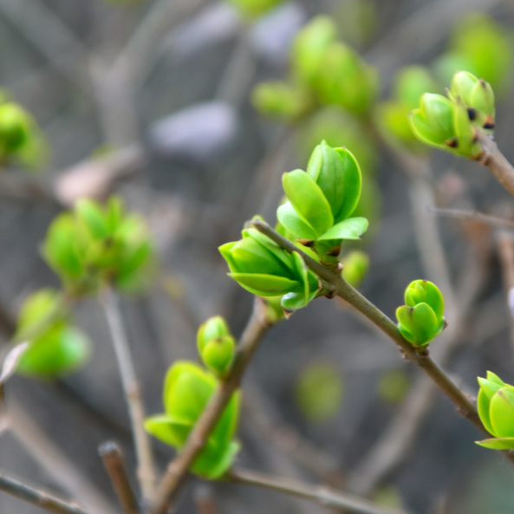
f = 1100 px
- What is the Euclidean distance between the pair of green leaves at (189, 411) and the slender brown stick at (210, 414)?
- approx. 1.3 cm
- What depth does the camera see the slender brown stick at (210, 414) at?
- approx. 20.2 cm
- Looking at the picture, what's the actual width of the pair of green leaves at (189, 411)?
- approx. 1.8 cm
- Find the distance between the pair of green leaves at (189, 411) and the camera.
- approx. 21.4 cm
